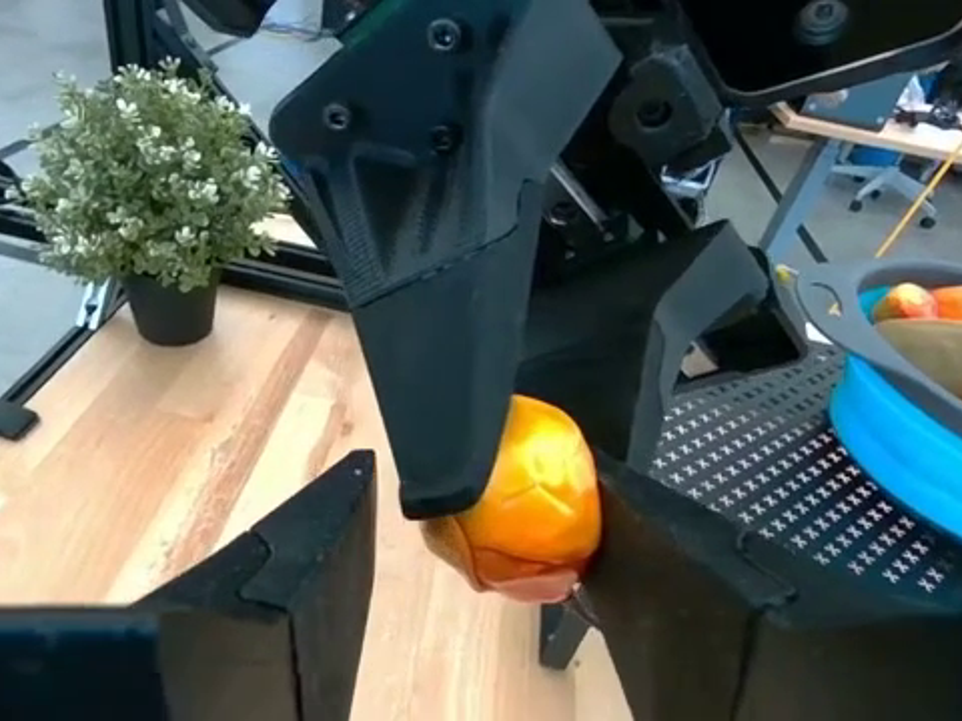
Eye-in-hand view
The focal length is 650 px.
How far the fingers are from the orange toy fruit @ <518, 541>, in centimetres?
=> 2.2 centimetres
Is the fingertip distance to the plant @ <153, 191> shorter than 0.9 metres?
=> yes
